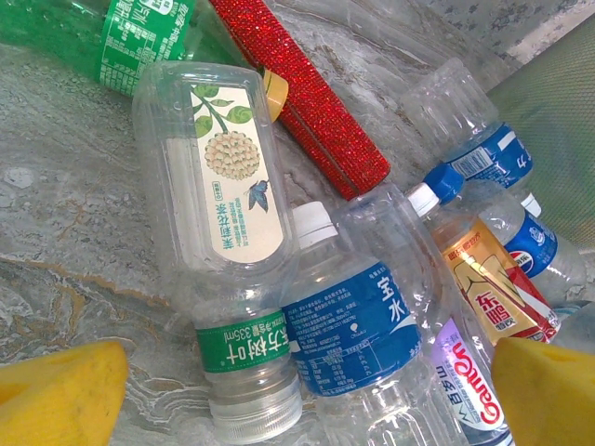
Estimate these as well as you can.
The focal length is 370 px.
What is the depth gap between the gripper fingertips and the green bottle, along the approach direction only? Give it in cm. Leave out the unit. 10.6
Sideways adjustment for the green bottle? Give it in cm. left: 8.5
